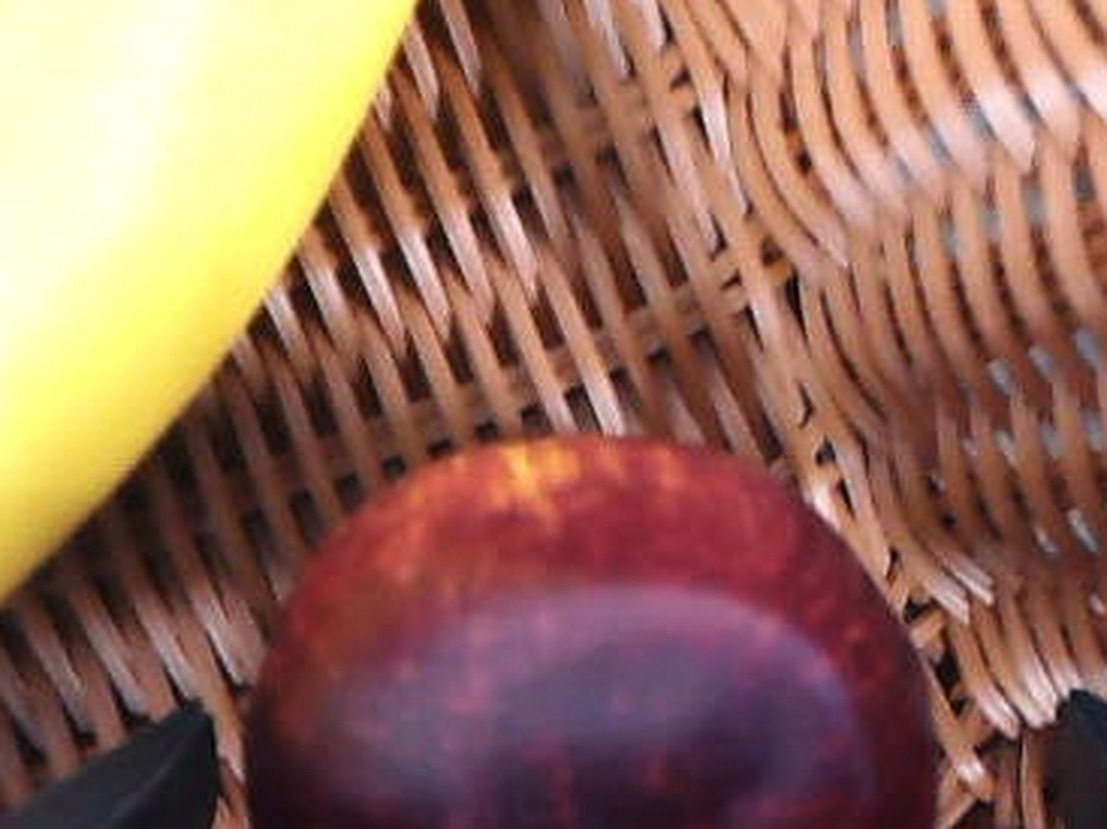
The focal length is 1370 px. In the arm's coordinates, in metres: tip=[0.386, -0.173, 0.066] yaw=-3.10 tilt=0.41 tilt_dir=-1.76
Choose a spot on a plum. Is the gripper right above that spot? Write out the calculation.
Plum: at (595, 785)
Going straight down, the gripper lands at: (652, 737)
Offset right in the picture: about -0.007 m
Offset up in the picture: about 0.003 m
Picture right, in the arm's axes = (cos(yaw), sin(yaw)) = (cos(-3.10), sin(-3.10)) = (-0.999, -0.042)
Picture up, in the arm's axes = (-sin(yaw), cos(yaw)) = (0.042, -0.999)
Move = offset right * picture right + offset up * picture up = -0.007 * (-0.999, -0.042) + 0.003 * (0.042, -0.999) = (0.007, -0.003) m
Target = tip + move = (0.386, -0.173) + (0.007, -0.003) = (0.393, -0.176) m
Distance to move = sqrt(0.007^2 + (-0.003)^2) = 0.008 m
Lined up (within 0.02 m)? 0.008 < 0.02, so yes
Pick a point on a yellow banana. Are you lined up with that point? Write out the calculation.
Yellow banana: at (19, 227)
Going straight down, the gripper lands at: (652, 737)
Offset right in the picture: about -0.048 m
Offset up in the picture: about 0.042 m
Picture right, in the arm's axes = (cos(yaw), sin(yaw)) = (cos(-3.10), sin(-3.10)) = (-0.999, -0.042)
Picture up, in the arm's axes = (-sin(yaw), cos(yaw)) = (0.042, -0.999)
Move = offset right * picture right + offset up * picture up = -0.048 * (-0.999, -0.042) + 0.042 * (0.042, -0.999) = (0.050, -0.040) m
Target = tip + move = (0.386, -0.173) + (0.050, -0.040) = (0.436, -0.213) m
Distance to move = sqrt(0.050^2 + (-0.040)^2) = 0.064 m
Lined up (within 0.02 m)? 0.064 >= 0.02, so no
